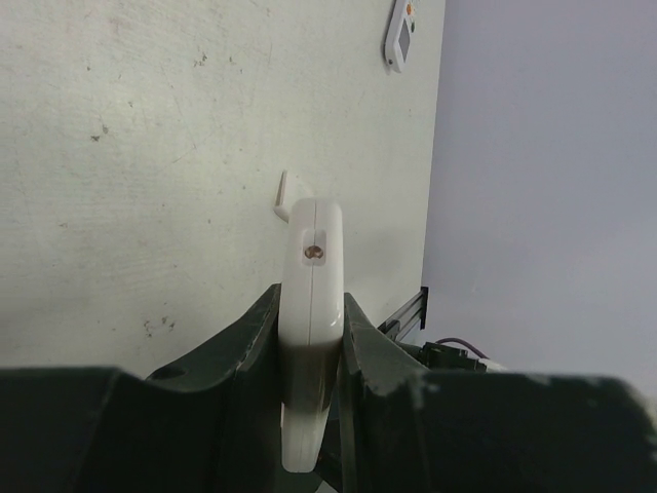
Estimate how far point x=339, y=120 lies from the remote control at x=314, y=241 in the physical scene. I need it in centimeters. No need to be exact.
Straight line: 31cm.

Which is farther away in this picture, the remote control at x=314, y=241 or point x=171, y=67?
Point x=171, y=67 sits farther back.

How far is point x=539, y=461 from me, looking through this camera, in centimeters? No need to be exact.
Approximately 3cm.

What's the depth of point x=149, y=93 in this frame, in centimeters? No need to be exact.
Around 20cm.

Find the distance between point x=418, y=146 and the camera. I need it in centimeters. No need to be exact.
69cm from the camera.

